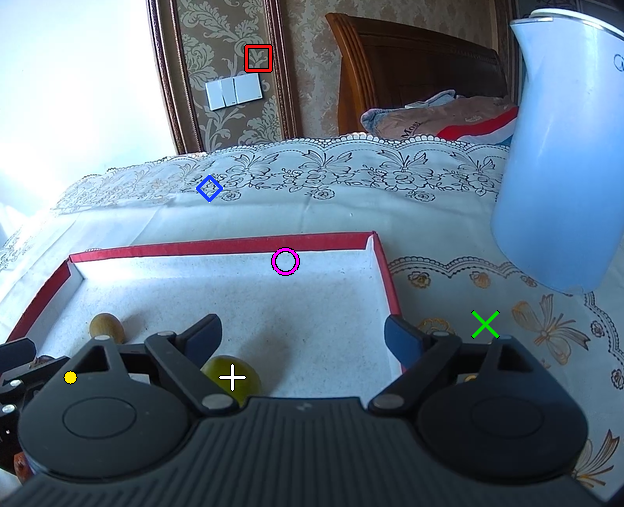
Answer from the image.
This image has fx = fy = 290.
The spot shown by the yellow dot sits 5.0 cm from the camera.
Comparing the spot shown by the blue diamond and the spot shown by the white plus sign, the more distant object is the spot shown by the blue diamond.
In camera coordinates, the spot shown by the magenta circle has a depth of 22.8 cm.
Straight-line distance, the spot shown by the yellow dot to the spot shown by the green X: 22.4 cm.
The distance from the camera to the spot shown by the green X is 17.6 cm.
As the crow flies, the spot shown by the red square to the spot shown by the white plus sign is 91.7 cm.
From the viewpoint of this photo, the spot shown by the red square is 74.9 cm away.
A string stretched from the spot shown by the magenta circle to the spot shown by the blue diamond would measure 23.4 cm.
